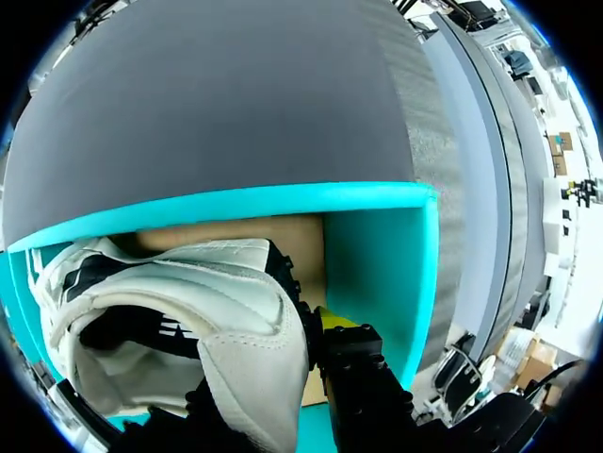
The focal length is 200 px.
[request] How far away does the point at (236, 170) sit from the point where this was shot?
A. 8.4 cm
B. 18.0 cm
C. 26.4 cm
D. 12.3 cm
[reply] B
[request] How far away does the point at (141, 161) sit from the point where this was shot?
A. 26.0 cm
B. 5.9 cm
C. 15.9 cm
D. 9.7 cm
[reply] C
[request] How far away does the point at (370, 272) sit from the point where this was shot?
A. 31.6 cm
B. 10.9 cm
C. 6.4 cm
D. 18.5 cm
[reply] B
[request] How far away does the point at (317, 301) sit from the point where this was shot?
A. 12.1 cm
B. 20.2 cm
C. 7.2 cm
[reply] B
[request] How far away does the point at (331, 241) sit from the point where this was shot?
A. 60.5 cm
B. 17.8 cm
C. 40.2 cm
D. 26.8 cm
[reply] B
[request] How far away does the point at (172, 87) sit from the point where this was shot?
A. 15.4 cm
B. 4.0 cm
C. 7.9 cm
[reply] A
